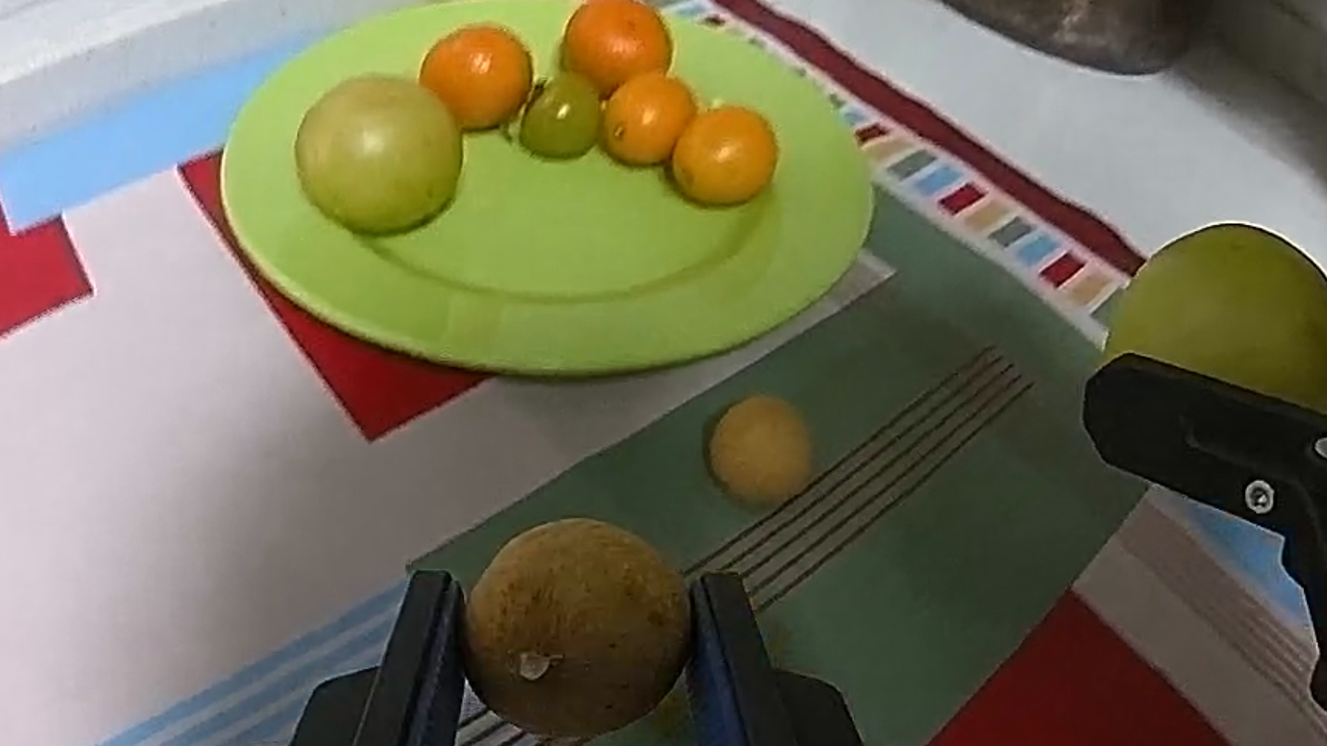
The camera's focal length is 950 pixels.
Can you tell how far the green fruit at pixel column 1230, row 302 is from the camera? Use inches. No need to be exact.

5 in.

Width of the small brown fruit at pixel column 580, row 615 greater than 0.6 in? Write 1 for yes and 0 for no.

1

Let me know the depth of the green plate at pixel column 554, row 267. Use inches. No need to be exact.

11 in.

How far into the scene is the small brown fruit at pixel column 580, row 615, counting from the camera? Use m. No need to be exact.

0.10 m.

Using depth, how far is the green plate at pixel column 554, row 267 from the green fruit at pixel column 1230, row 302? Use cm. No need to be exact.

20 cm.

